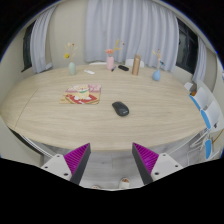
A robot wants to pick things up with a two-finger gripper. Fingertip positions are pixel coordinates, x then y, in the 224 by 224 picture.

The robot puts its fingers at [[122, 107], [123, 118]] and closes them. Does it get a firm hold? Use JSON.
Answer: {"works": false, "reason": "finger_hits_object"}

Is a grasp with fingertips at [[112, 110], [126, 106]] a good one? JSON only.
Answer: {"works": true}

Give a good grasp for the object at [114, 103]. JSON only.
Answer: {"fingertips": [[115, 114], [129, 111]]}

